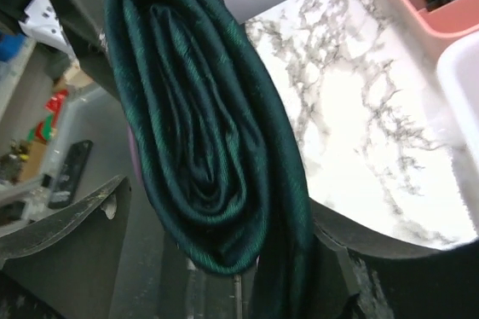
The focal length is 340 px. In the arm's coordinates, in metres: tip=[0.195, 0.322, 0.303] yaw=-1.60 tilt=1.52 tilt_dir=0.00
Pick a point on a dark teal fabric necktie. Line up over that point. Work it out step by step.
Dark teal fabric necktie: pixel (223, 171)
Where the gripper would land: (351, 296)
Offset right in the image ≈ 0.035 m, ignoring height (the point only appears left of the landing spot because of the viewpoint)
Offset up in the image ≈ -0.026 m, ignoring height (the point only appears above the landing spot because of the viewpoint)
Image right, in the arm's axes = (cos(yaw), sin(yaw)) = (cos(-1.60), sin(-1.60)) = (-0.029, -1.000)
Image up, in the arm's axes = (-sin(yaw), cos(yaw)) = (1.000, -0.029)
Move = offset right × image right + offset up × image up = 0.035 × (-0.029, -1.000) + (-0.026) × (1.000, -0.029) = (-0.027, -0.034) m
New position = tip + move = (0.195, 0.322) + (-0.027, -0.034) = (0.168, 0.288) m
Distance to move = √((-0.027)² + (-0.034)²) = 0.043 m
Lined up before the move (within 0.02 m)? 0.043 ≥ 0.02, so no
